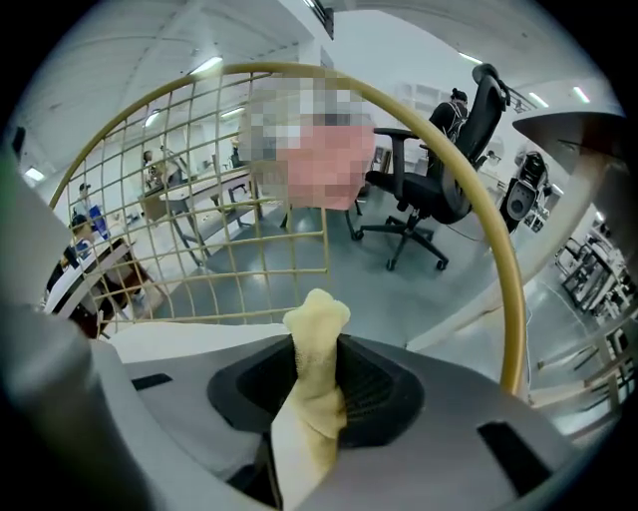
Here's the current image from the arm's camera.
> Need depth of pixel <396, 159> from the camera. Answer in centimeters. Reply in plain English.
It's roughly 58 cm from the lens.
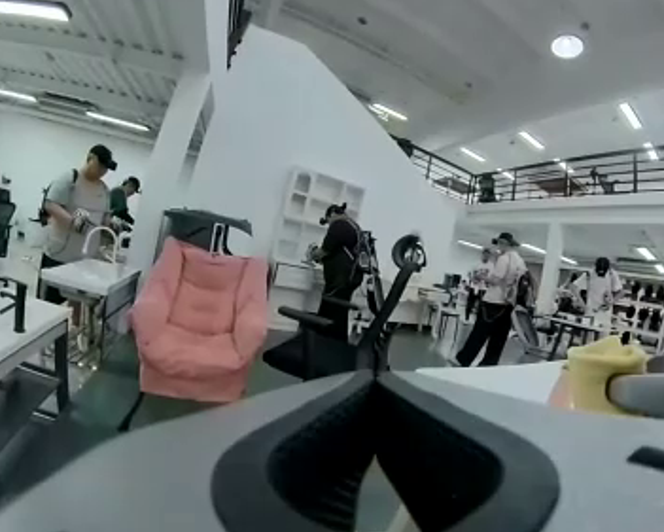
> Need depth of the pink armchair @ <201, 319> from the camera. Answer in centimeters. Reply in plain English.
It's roughly 156 cm from the lens.
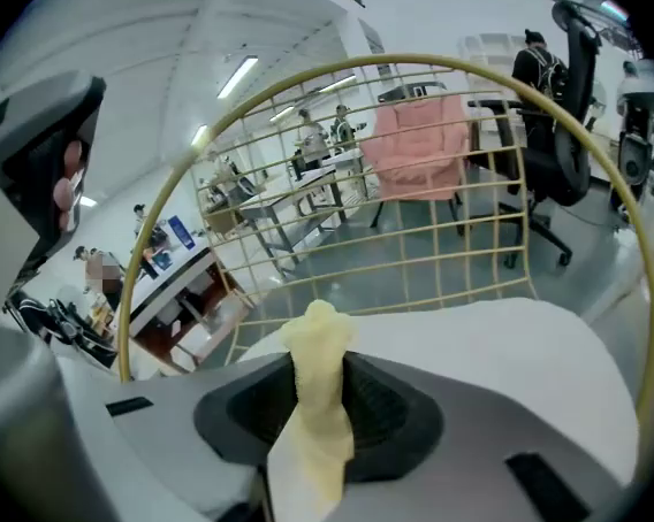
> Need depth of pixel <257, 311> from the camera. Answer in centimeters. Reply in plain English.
It's roughly 92 cm from the lens.
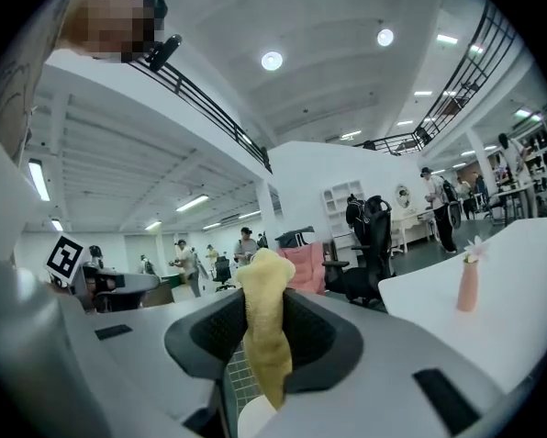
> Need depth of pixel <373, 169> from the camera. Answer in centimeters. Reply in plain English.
It's roughly 307 cm from the lens.
